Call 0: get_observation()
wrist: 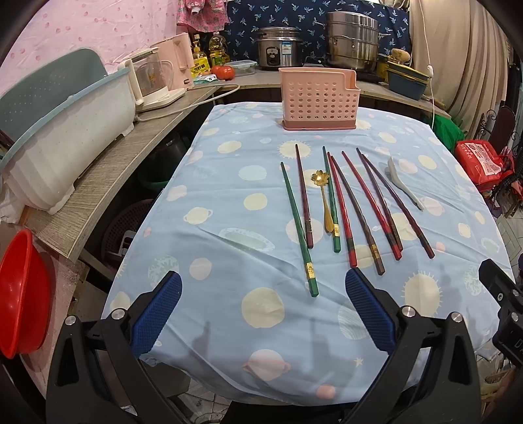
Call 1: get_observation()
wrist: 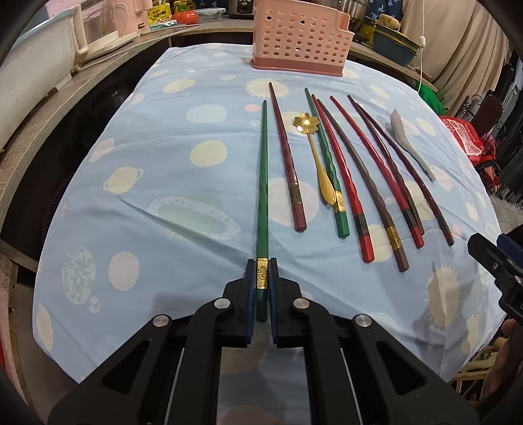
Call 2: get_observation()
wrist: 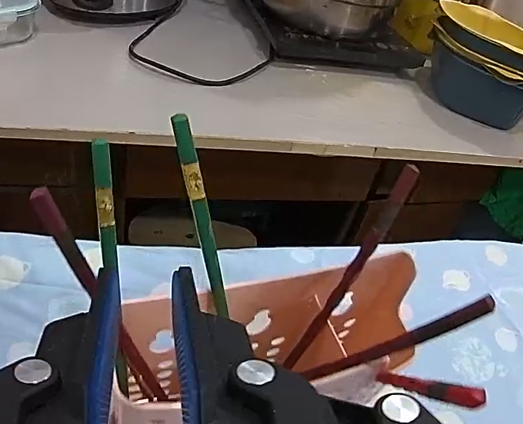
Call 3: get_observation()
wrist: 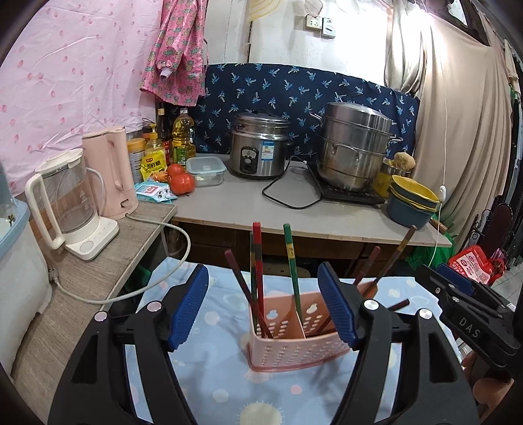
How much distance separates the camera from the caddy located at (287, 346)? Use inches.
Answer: 7.7 inches.
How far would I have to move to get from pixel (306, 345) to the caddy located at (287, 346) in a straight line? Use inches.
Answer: They're about 0.9 inches apart.
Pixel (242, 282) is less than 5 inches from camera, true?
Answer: no
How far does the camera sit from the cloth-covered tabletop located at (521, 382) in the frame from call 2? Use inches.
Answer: Maybe 15.9 inches.
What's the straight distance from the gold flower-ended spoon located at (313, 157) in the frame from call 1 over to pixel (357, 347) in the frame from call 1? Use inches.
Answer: Close to 6.6 inches.
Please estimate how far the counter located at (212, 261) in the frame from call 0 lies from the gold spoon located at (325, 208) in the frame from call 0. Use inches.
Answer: 6.7 inches or so.
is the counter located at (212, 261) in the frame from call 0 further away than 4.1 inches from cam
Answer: yes
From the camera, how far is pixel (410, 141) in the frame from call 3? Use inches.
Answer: Approximately 32.2 inches.
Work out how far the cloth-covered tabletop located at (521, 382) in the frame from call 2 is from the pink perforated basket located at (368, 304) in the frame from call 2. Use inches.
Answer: Around 9.5 inches, point to point.
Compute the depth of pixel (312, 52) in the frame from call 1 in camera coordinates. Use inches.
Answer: I'd say 10.8 inches.
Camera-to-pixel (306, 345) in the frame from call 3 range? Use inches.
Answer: Approximately 7.8 inches.
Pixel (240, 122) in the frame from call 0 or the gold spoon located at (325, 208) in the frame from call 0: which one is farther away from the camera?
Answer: It's pixel (240, 122) in the frame from call 0.
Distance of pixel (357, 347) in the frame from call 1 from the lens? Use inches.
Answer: Roughly 2.0 inches.
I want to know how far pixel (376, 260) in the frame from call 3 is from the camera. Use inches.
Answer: Looks like 29.8 inches.
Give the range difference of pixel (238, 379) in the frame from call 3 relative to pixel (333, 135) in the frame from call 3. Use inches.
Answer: Close to -16.6 inches.
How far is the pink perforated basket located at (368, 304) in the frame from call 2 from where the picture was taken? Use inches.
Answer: Estimated at 12.4 inches.
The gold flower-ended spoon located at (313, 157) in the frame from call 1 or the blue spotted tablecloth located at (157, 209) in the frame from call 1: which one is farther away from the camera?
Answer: Farther: the gold flower-ended spoon
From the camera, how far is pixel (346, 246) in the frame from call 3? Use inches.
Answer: 28.1 inches or so.
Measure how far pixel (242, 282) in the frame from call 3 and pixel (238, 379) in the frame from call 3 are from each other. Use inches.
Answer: 7.5 inches or so.
